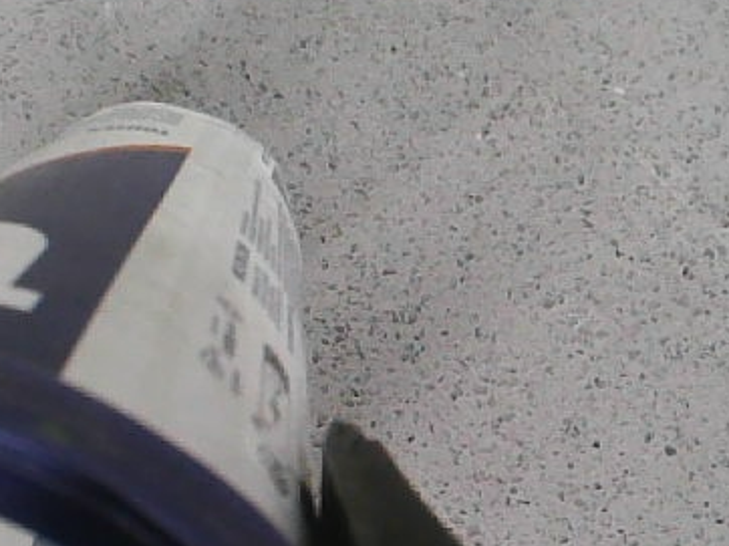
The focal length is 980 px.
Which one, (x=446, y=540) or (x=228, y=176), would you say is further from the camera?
(x=228, y=176)

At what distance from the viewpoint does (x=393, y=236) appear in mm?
307

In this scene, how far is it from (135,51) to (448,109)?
100 millimetres

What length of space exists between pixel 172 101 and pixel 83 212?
174 mm

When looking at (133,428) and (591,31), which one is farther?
(591,31)

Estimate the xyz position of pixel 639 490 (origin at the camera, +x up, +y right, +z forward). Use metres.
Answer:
(-0.065, 0.082, 0.304)

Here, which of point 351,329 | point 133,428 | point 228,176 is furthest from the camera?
point 351,329

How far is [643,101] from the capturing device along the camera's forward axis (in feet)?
1.082

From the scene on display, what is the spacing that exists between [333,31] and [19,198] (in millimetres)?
190

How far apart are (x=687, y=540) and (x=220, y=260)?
0.216m

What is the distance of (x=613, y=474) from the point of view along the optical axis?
0.304m

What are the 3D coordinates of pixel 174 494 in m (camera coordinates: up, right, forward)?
(-0.020, -0.017, 0.089)

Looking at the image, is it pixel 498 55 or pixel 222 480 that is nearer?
pixel 222 480

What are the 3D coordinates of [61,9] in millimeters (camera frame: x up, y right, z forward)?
(82, -95, 304)

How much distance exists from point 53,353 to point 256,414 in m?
0.028

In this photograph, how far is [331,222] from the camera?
30.5 centimetres

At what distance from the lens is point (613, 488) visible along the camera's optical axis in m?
0.303

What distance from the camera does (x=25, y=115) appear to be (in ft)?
0.970

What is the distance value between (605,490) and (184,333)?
0.219 meters

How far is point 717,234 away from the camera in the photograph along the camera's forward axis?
325 mm

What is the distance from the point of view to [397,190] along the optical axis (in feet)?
1.018

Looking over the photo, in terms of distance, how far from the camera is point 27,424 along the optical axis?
0.276 ft

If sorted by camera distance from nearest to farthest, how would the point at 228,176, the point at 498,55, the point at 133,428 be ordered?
the point at 133,428
the point at 228,176
the point at 498,55
